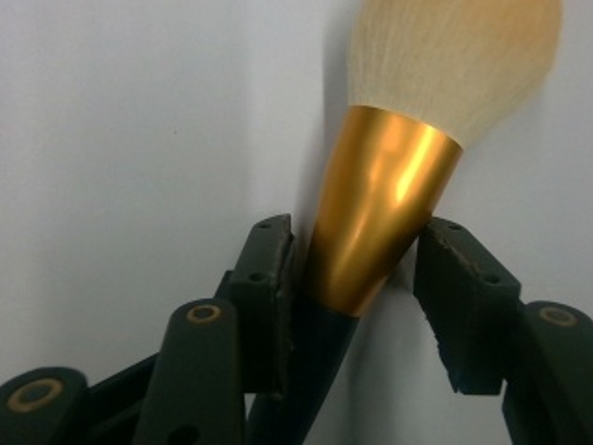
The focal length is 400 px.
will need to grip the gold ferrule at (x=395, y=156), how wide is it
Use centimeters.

2.3

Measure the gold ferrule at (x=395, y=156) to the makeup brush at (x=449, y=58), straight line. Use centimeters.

2.3

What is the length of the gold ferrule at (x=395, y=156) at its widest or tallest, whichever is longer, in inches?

1.7

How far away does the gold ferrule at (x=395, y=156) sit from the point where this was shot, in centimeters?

8.5

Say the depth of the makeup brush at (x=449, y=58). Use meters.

0.084

